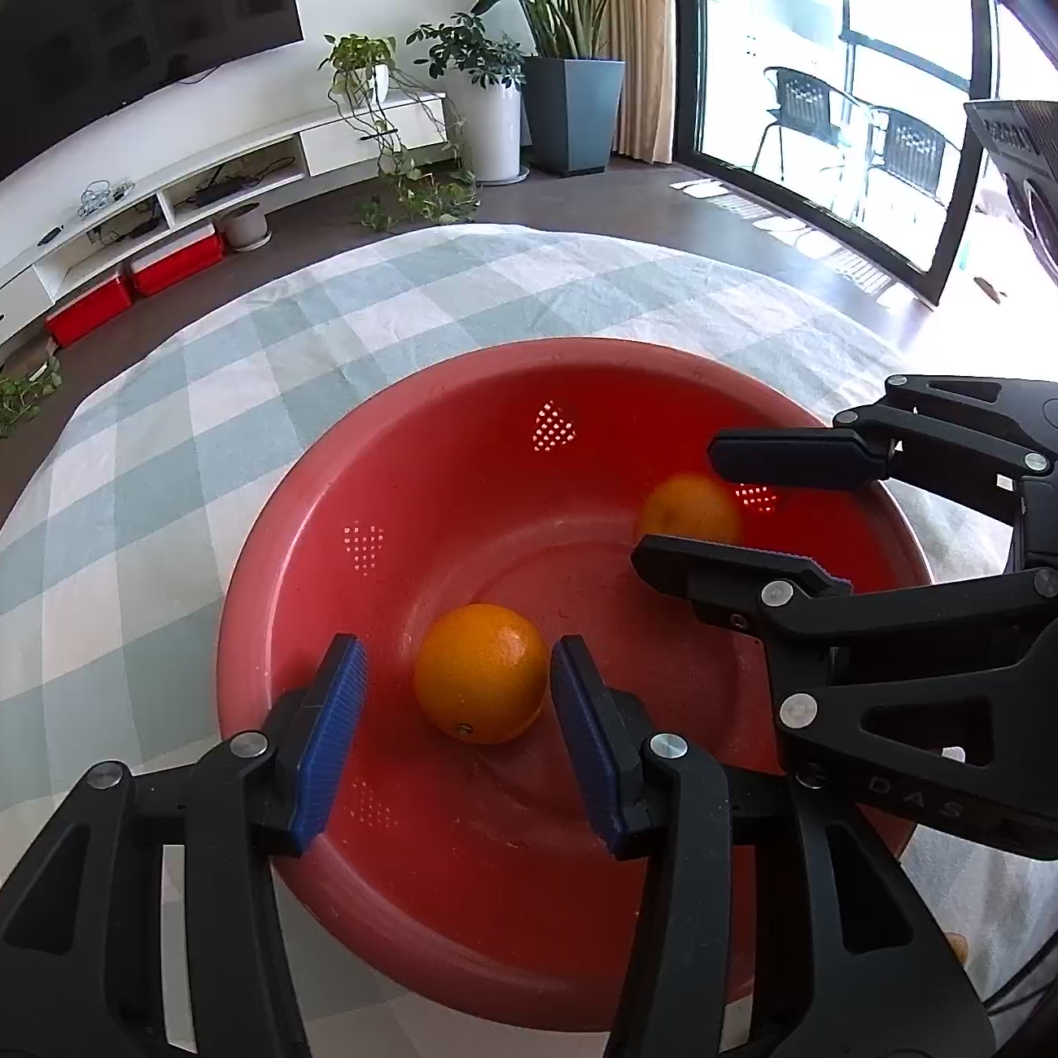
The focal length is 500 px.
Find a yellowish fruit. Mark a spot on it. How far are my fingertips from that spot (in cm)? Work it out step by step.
Where the fingertips would meet: pixel (454, 651), depth: about 13.1 cm
Yellowish fruit: pixel (483, 659), depth: about 13.0 cm
Ahead = object depth - fingertip depth = 13.0 - 13.1 = -0.1 cm
Right of the fingertips: about 0.8 cm
Down from the fingertips: about 0.2 cm
Distance = sqrt(ahead^2 + right^2 + down^2) = sqrt((-0.1)^2 + 0.8^2 + 0.2^2) = 0.8 cm
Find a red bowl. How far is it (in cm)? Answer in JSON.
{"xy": [501, 475], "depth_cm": 18.6}
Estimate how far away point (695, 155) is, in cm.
189.3
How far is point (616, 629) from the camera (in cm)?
16.7
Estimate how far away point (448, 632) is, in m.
0.137
